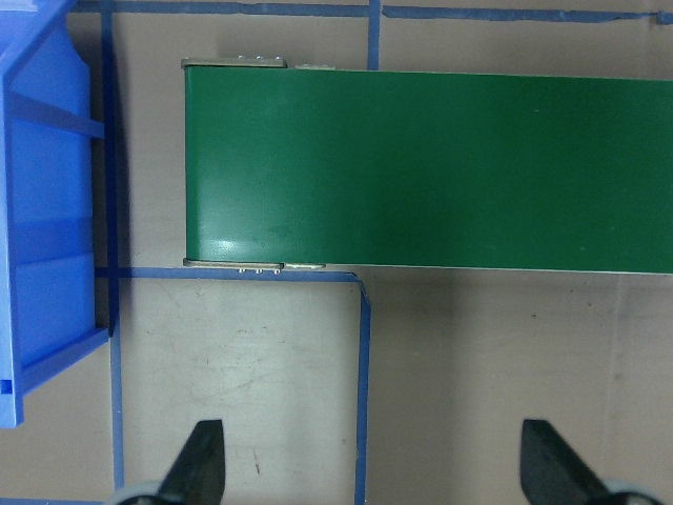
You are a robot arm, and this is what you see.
the surface at <90, 288> distance from viewpoint (meters): 0.455
camera depth of the surface at <243, 375> (meters): 0.474
measured depth of the surface at <266, 19> (meters): 0.435
shallower of the surface at <286, 254> and the surface at <277, 380>: surface at <286, 254>
